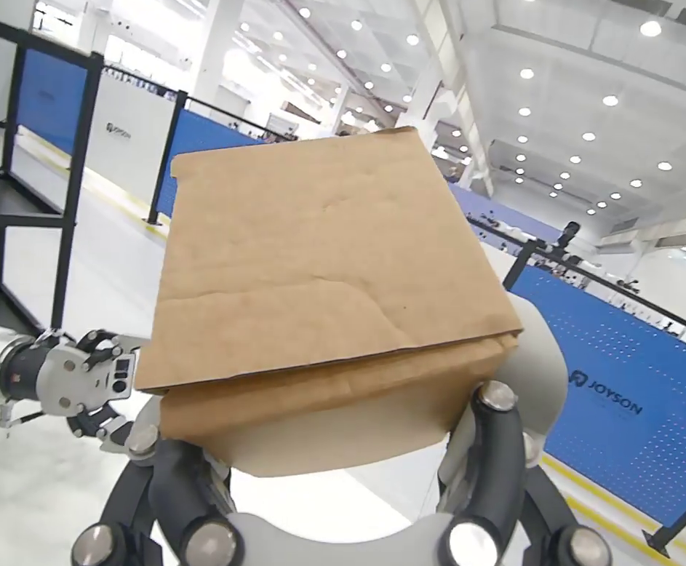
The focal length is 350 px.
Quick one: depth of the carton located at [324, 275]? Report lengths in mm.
Its depth is about 93 millimeters.

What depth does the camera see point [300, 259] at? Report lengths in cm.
It's about 9.6 centimeters away.

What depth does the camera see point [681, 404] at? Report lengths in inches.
About 63.4 inches.

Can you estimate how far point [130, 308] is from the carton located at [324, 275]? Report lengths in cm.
Around 235.8 centimeters, point to point.

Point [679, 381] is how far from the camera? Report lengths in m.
It's about 1.616 meters away.

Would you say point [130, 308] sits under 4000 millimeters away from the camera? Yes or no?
Yes.

